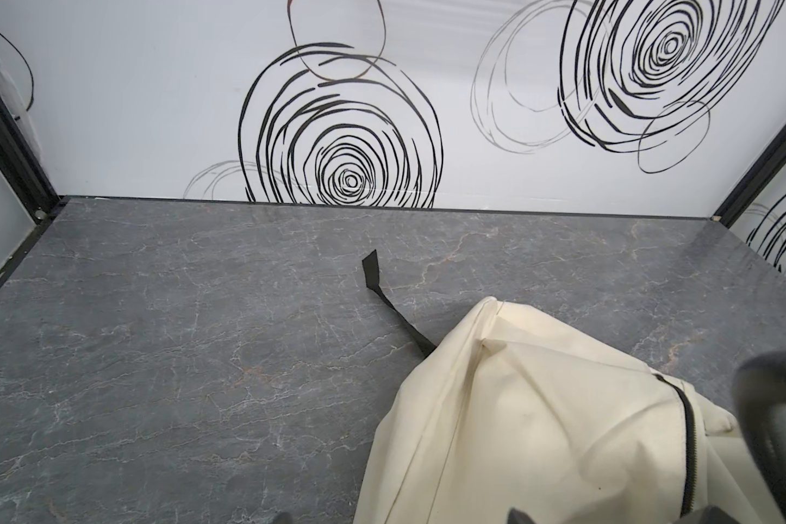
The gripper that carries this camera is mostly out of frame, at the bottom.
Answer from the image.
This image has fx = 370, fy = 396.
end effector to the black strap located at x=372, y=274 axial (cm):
38.8
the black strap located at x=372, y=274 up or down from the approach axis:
down
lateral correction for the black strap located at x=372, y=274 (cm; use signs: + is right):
-4.1
